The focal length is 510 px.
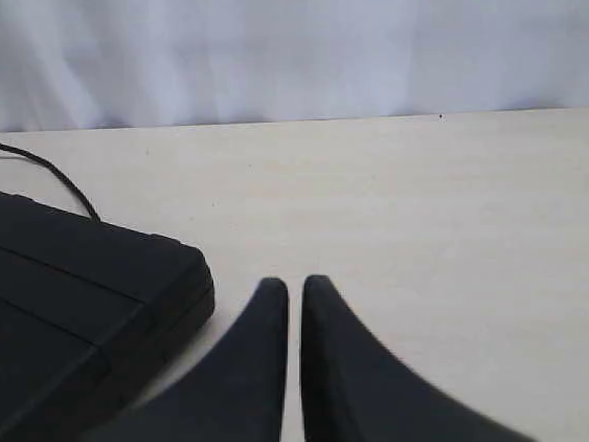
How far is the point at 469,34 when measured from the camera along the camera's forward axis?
0.648m

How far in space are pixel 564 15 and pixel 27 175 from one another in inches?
26.91

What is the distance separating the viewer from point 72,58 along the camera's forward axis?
69.0cm

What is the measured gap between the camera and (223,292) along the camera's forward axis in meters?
0.424

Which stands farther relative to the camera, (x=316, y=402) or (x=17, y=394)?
(x=17, y=394)

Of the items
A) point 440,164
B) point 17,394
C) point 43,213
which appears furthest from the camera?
point 440,164

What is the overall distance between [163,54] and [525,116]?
0.487 metres

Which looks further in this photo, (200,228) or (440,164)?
(440,164)

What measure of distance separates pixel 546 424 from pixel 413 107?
0.481m

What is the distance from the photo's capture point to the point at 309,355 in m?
0.101

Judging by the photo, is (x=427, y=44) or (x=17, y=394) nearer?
(x=17, y=394)

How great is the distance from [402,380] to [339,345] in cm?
1.3

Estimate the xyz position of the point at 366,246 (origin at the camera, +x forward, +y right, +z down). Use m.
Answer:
(0.466, 0.065, 0.023)

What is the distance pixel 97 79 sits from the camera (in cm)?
70.7

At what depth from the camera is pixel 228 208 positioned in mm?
533

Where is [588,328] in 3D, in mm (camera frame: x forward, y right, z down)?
(373, 204, 74)

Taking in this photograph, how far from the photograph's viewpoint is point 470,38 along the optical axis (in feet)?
2.137

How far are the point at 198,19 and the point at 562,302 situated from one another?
1.717 feet

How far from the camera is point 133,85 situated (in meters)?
0.709

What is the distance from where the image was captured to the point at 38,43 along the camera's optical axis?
2.220 ft

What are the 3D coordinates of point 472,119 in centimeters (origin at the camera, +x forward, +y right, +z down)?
(68.8, 23.5, -13.4)

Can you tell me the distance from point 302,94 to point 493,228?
336 millimetres

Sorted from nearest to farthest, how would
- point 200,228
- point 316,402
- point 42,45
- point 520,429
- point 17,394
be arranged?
point 316,402 → point 17,394 → point 520,429 → point 200,228 → point 42,45
